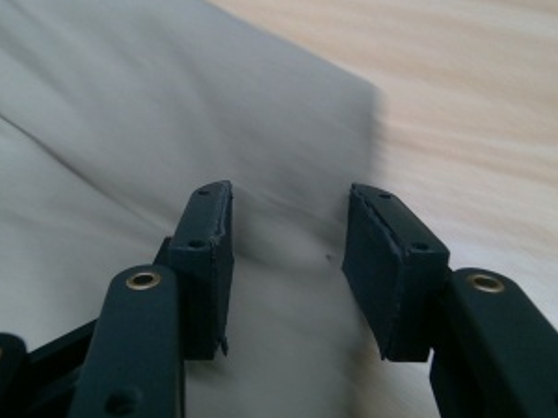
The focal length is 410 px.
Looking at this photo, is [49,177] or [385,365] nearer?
[385,365]

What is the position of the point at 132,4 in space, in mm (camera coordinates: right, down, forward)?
(-67, -93, 179)

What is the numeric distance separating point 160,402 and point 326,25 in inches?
6.36

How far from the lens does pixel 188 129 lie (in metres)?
0.14

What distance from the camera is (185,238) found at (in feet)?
0.25

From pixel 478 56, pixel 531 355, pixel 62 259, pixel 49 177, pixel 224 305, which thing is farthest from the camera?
pixel 478 56

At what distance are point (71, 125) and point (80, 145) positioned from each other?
0.01 m

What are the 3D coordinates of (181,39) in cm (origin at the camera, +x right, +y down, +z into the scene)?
(-4.1, -7.1, 16.7)

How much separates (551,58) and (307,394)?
0.481ft

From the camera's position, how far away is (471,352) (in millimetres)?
61

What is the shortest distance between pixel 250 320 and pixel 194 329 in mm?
37

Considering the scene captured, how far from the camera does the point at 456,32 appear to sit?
16.2cm

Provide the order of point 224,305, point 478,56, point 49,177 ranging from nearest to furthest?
point 224,305 < point 49,177 < point 478,56

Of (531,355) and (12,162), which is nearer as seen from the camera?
(531,355)

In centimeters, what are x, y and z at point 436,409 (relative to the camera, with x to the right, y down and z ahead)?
(3.7, 4.8, 9.9)

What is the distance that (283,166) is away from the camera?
0.13m

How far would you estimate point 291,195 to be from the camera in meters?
0.12

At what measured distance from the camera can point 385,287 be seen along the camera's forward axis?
7.8 centimetres

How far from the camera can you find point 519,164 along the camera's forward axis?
131mm

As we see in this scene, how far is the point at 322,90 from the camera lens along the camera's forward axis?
0.15m

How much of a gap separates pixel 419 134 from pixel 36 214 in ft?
0.42

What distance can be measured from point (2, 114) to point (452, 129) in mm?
172

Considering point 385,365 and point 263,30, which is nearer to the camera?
point 385,365
